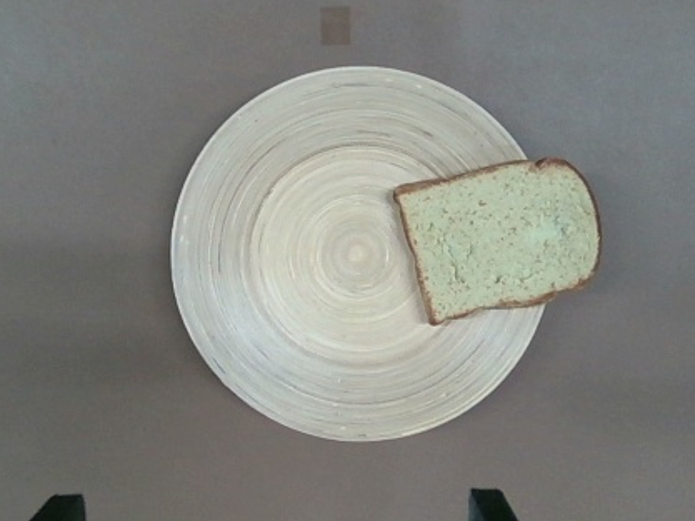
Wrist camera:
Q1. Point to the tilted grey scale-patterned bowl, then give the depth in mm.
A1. The camera can't see the tilted grey scale-patterned bowl from here.

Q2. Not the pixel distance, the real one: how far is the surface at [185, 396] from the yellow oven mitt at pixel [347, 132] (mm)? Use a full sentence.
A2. I can't answer that: there isn't a yellow oven mitt in the photo.

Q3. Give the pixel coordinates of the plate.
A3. [319, 270]

